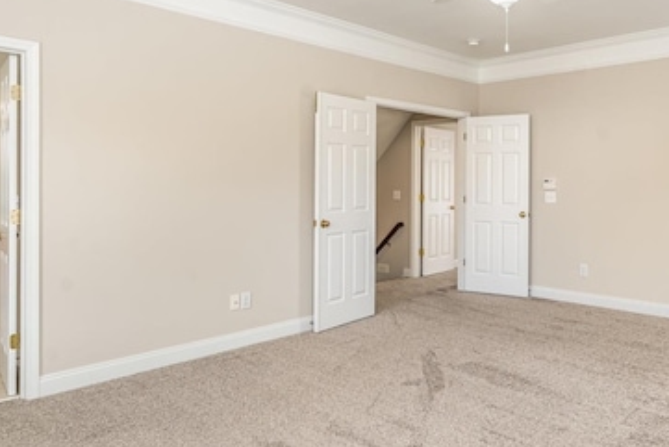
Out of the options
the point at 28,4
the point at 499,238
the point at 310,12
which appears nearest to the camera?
the point at 28,4

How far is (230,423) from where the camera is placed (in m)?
3.23

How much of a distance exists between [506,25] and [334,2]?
1.58m

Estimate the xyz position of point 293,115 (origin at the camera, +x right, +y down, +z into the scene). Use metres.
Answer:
(-0.32, -0.94, 4.83)

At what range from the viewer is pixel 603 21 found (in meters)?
4.50

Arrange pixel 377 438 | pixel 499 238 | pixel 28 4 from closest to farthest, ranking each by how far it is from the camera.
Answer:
pixel 377 438 → pixel 28 4 → pixel 499 238

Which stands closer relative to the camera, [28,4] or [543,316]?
[28,4]

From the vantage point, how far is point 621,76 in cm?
511

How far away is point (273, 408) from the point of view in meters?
3.39

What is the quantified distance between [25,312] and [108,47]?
1750 mm

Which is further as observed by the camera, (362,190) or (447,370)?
(362,190)

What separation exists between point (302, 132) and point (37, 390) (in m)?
2.59

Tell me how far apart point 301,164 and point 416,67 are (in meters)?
1.84

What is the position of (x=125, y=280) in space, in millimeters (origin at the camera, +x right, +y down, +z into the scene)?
(-1374, 375, 4079)

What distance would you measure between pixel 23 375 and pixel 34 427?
52cm

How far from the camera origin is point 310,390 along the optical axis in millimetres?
3641

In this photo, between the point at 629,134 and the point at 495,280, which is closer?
the point at 629,134

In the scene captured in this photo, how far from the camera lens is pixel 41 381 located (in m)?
3.81

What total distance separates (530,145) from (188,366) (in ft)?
13.7

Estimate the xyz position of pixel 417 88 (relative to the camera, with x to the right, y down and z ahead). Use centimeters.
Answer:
(93, -148, 581)

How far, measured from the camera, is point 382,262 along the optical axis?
8.19m

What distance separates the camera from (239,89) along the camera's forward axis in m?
4.51

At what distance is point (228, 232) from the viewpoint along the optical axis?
14.9ft
